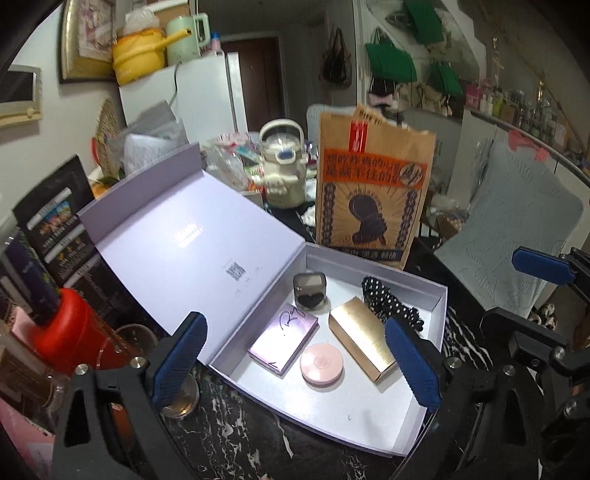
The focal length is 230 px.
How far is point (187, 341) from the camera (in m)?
0.088
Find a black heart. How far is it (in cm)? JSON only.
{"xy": [309, 292], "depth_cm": 29.3}
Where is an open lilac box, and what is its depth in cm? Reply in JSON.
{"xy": [369, 425], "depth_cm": 18.7}
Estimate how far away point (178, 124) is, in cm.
41.3
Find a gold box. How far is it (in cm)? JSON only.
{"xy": [363, 338], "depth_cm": 23.5}
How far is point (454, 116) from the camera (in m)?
1.634
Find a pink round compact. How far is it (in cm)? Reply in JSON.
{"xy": [322, 364], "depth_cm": 23.1}
